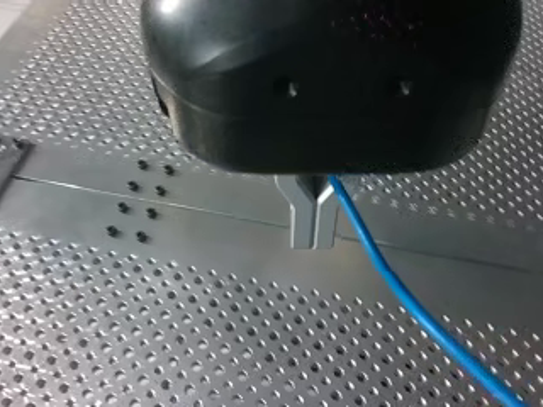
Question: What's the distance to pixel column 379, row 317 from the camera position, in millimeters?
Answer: 469 mm

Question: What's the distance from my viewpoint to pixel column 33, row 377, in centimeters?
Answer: 42.5 cm

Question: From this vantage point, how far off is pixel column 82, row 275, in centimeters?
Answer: 48.5 cm

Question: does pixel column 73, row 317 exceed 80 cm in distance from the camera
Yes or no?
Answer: no

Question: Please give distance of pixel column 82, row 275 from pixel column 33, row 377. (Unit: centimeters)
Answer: 9.9 cm

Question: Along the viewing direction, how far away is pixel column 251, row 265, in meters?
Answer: 0.498 m

